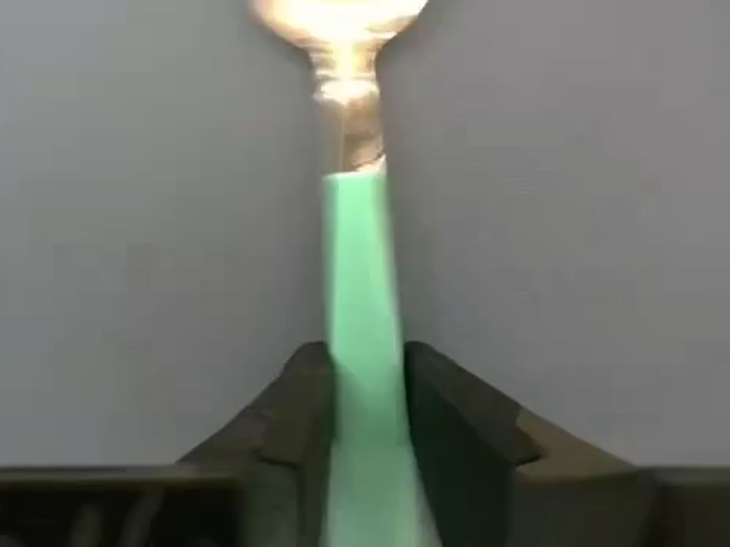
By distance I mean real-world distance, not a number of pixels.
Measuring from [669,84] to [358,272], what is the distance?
6.9 cm

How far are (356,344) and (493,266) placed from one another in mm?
32

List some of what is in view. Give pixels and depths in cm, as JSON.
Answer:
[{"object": "teal-handled spoon", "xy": [359, 228], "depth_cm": 9.0}]

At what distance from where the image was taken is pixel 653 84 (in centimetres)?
9.8

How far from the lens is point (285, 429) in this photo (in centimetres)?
6.6

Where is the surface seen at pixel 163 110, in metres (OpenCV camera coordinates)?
(-0.040, -0.033, 0.095)

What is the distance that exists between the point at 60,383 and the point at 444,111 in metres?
0.097

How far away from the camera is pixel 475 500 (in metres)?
0.069

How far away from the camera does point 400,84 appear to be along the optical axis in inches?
3.79

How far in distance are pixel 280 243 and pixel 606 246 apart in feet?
0.210

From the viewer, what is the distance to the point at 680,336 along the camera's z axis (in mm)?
102

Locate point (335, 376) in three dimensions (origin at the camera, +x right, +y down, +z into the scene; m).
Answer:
(-0.006, 0.019, 0.091)

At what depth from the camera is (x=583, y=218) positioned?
0.099 metres

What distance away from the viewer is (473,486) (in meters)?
0.069

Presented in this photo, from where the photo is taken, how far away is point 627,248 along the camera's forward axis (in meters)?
0.100
